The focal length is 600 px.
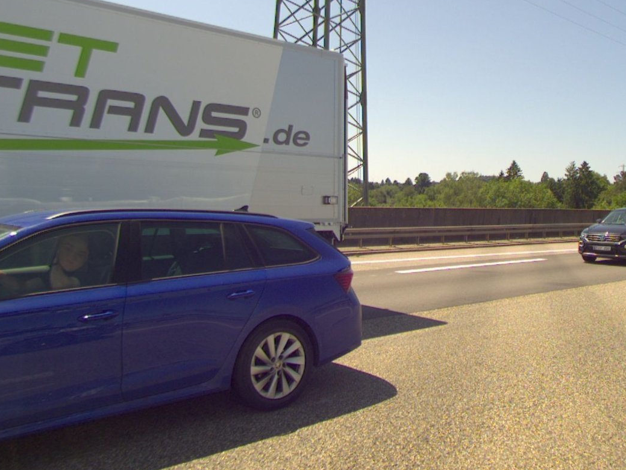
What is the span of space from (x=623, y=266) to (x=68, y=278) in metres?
13.9

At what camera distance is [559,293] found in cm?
998

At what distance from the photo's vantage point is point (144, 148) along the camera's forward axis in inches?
278

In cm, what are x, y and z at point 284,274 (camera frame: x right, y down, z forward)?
(-20, 29, 459)

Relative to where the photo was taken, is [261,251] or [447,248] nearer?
[261,251]

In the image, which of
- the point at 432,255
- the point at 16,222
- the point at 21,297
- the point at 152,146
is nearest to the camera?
the point at 21,297

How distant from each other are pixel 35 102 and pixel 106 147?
802 mm

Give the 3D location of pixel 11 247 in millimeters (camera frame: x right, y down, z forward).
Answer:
(-1718, 62, 3629)

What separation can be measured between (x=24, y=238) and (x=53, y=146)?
3.09 meters

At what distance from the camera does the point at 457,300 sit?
940 centimetres

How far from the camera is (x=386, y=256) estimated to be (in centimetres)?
1782

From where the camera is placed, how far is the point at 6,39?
20.3 ft

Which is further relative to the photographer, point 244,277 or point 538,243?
point 538,243

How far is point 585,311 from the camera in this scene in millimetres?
8338

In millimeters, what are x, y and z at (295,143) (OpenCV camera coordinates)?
(-229, -1213, 8250)

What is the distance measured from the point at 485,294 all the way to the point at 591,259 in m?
7.89

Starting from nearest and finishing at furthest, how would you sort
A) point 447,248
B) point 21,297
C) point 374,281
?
point 21,297 < point 374,281 < point 447,248

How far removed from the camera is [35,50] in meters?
6.35

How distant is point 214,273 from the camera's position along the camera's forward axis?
4310mm

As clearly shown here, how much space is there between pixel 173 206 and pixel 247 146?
329 cm

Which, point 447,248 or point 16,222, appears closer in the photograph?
point 16,222

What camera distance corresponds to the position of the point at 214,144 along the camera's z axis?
751 centimetres

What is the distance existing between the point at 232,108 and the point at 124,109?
1.34 m
